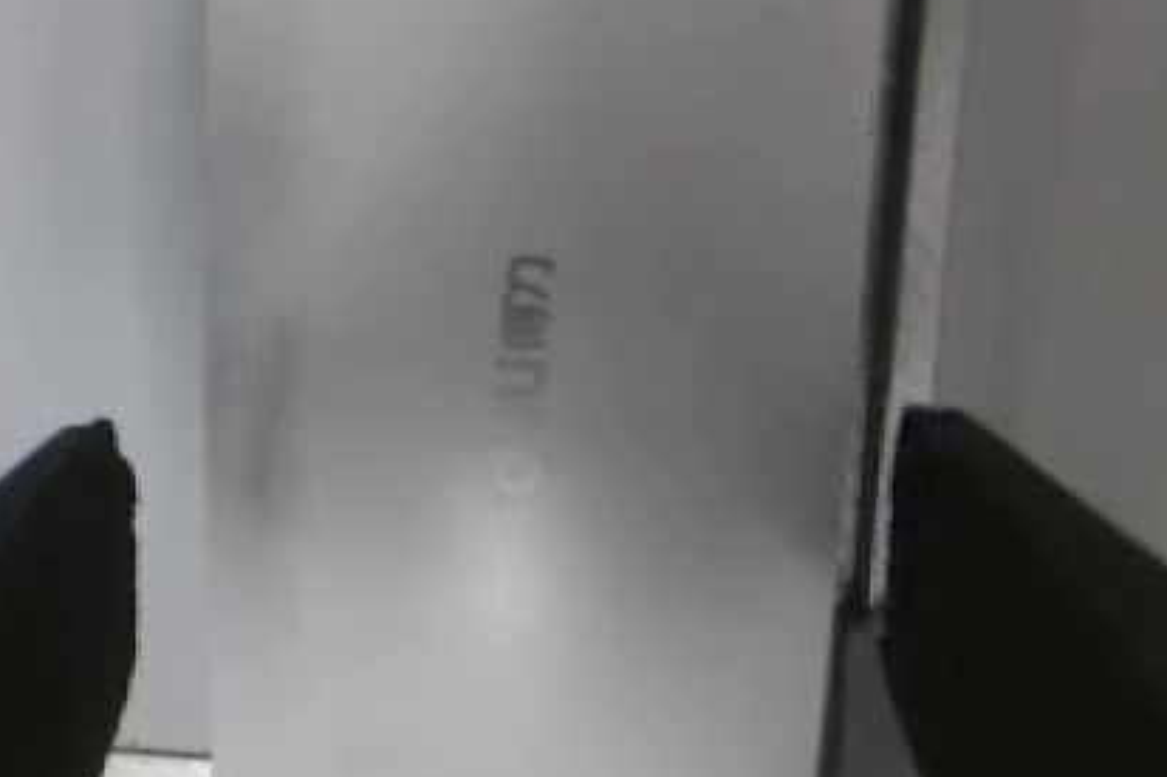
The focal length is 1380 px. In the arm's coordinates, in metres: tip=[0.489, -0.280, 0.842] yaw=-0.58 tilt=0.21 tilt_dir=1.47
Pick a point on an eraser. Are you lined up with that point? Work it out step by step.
Eraser: pixel (558, 272)
Going straight down, the gripper lands at: (512, 468)
Error right in the picture ≈ 0.004 m
Error up in the picture ≈ 0.019 m
Picture right, in the arm's axes = (cos(yaw), sin(yaw)) = (cos(-0.58), sin(-0.58)) = (0.836, -0.548)
Picture up, in the arm's axes = (-sin(yaw), cos(yaw)) = (0.548, 0.836)
Move = error right × picture right + error up × picture up = 0.004 × (0.836, -0.548) + 0.019 × (0.548, 0.836) = (0.014, 0.014) m
Target = tip + move = (0.489, -0.280) + (0.014, 0.014) = (0.503, -0.266) m
Distance to move = √(0.014² + 0.014²) = 0.01980 m
Lined up (within 0.02 m)? 0.01980 < 0.02, so yes
